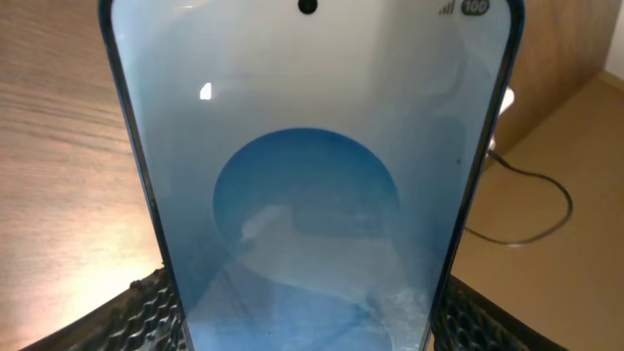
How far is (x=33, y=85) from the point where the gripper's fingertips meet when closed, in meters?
0.174

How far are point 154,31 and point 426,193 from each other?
0.220 feet

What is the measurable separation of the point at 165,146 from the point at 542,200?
0.836 m

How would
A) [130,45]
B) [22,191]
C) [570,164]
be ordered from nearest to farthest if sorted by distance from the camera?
[130,45] < [22,191] < [570,164]

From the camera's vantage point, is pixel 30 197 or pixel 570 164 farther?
pixel 570 164

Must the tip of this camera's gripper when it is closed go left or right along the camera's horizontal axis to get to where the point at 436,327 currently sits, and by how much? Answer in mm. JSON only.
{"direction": "right", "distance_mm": 35}

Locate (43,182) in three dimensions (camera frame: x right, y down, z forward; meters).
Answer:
(-0.172, 0.004, 0.200)

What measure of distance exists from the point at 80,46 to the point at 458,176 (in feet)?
0.607

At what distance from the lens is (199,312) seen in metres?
0.091

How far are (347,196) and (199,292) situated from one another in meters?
0.051

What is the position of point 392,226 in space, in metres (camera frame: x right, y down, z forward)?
(0.020, 0.013, 0.079)

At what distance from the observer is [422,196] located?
74 millimetres

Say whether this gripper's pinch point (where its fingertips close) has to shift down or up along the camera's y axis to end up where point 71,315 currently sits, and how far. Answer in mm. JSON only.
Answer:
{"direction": "down", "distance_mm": 110}

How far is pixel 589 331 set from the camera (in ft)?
2.042

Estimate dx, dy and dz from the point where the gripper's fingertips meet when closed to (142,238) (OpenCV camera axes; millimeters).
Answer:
(-156, 24, 196)

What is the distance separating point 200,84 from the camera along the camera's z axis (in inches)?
2.57

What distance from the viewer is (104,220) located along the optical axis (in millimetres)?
251

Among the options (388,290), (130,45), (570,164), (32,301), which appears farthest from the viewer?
(570,164)

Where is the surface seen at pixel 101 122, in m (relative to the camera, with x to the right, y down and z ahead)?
(-0.128, -0.033, 0.191)

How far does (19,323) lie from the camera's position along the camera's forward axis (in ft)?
0.953

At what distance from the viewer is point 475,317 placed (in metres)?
0.072

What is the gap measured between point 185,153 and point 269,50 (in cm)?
3.0

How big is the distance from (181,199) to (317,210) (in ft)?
0.109

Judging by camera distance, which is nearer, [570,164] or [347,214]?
[347,214]

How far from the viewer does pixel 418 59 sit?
2.41 inches

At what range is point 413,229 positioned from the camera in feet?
0.257

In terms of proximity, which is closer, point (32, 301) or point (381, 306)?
point (381, 306)
